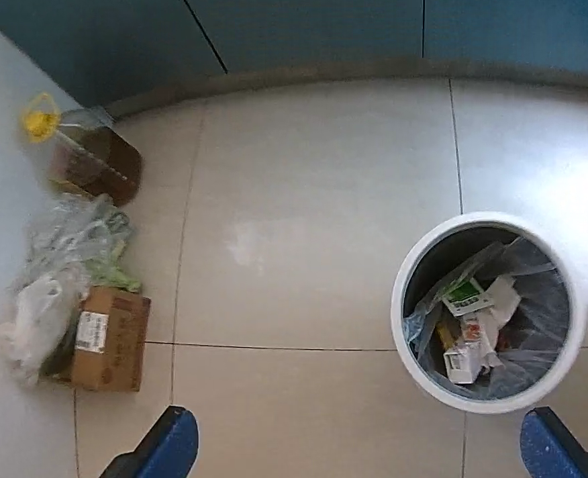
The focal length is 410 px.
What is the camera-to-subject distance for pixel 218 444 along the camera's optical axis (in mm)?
737

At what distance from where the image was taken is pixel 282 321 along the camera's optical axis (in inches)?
30.50

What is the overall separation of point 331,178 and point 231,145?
9.91 inches

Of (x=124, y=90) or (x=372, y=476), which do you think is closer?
(x=372, y=476)

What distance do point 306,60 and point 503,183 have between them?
0.47 meters

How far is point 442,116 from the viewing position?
32.11 inches

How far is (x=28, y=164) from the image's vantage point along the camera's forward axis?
77.3 centimetres

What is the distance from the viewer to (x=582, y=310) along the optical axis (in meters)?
0.40

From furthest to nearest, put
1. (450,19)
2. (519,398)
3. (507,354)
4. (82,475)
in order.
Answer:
(82,475) > (450,19) > (507,354) > (519,398)

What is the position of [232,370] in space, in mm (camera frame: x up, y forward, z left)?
(-254, 772, 125)

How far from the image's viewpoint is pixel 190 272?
856 mm

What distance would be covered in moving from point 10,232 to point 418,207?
33.23 inches

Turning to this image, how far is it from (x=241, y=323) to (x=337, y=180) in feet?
1.12

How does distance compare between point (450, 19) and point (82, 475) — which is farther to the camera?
point (82, 475)

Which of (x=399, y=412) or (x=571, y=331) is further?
(x=399, y=412)

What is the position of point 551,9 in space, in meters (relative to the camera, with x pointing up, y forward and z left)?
(0.429, 0.545, -0.429)

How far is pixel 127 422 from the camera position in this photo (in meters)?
0.80

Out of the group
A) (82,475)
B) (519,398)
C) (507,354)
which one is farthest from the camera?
(82,475)

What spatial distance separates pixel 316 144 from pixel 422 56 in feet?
0.95

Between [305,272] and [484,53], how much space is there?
570mm

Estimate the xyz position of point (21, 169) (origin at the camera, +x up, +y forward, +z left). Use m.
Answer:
(0.168, 0.751, 0.600)

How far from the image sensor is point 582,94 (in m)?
0.75

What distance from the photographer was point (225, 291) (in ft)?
2.70
